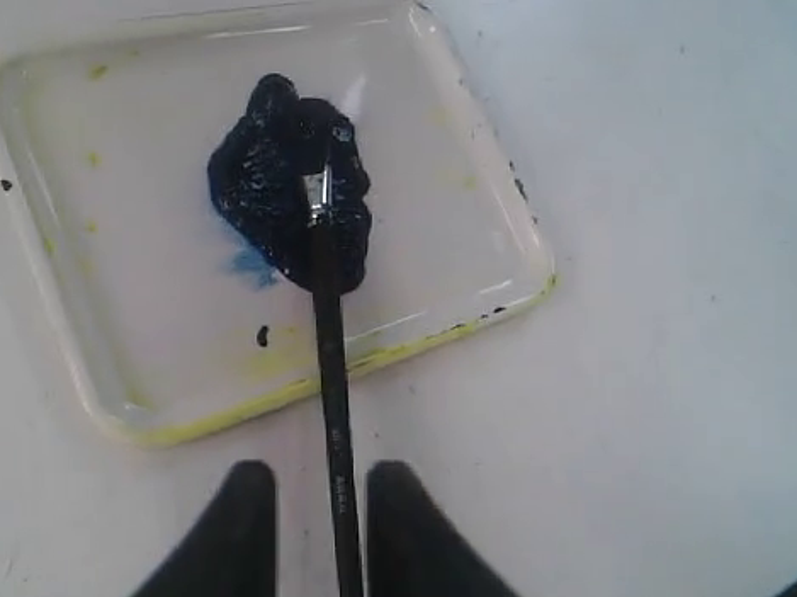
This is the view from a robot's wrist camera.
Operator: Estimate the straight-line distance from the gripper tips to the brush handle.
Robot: 272 mm.
